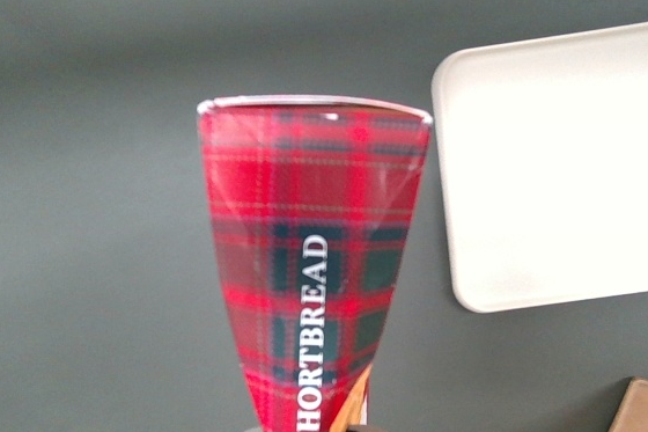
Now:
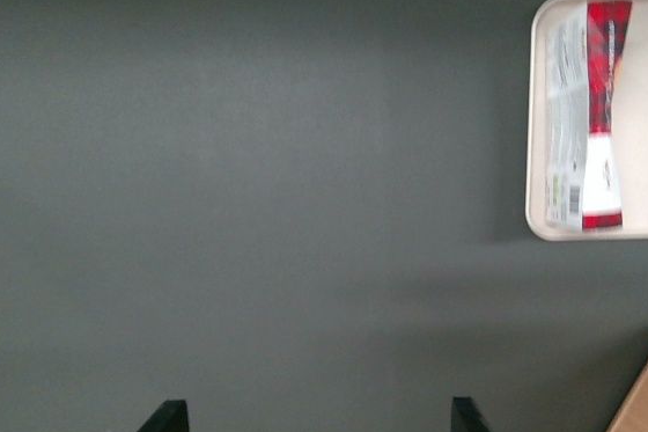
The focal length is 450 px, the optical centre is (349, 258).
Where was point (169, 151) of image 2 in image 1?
[62, 264]
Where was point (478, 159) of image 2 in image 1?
hidden
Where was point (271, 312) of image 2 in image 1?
[198, 417]
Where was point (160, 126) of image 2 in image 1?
[47, 239]
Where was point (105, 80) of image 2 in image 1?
out of view
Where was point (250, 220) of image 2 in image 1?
[160, 326]
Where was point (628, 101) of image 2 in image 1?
[552, 154]
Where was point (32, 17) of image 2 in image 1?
out of view
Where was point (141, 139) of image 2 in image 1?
[30, 255]
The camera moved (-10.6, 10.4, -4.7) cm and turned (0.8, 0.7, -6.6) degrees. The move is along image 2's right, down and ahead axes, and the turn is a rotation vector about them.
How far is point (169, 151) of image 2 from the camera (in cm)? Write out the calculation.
Same point in image 1: (62, 264)
Lens distortion: small
With the camera's turn undone = (62, 264) rotated by (-0.8, -0.7, 6.6) degrees = (55, 237)
Disparity in x = 55 − 169 = -114 px
Pixels from centre = 55 − 349 = -294 px
Depth = (focal length × move right − pixels from centre × move ahead) ÷ disparity = (450 × (-10.6) − (-294) × (-4.7)) ÷ (-114) = (-4770 − 1381.8) ÷ (-114) = -6151.8 ÷ (-114) = 54.0 cm
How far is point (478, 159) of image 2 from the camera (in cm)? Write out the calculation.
Same point in image 1: hidden, so can't triangulate
Depth by eye ≈ 52.6 cm
